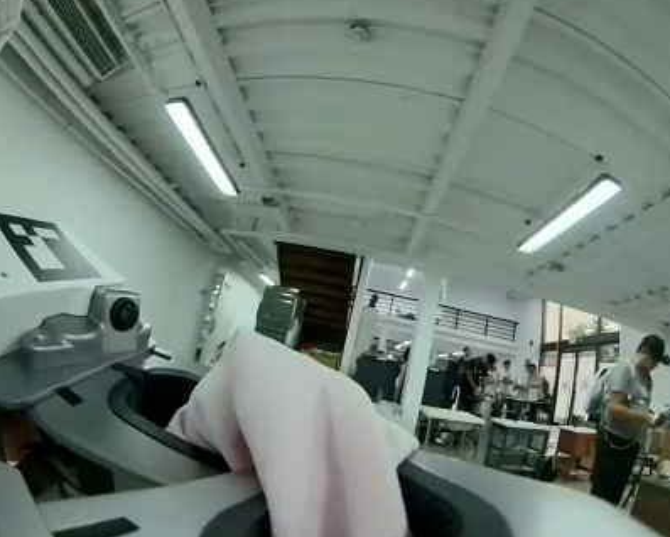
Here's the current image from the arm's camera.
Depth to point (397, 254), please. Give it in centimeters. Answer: About 331.9 cm.
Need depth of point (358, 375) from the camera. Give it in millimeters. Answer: About 3102 mm.
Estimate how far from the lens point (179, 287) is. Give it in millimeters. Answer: About 3767 mm.
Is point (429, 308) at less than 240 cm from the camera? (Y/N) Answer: N.
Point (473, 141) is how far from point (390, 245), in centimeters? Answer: About 181.5 cm.
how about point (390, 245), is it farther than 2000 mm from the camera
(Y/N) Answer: Y.
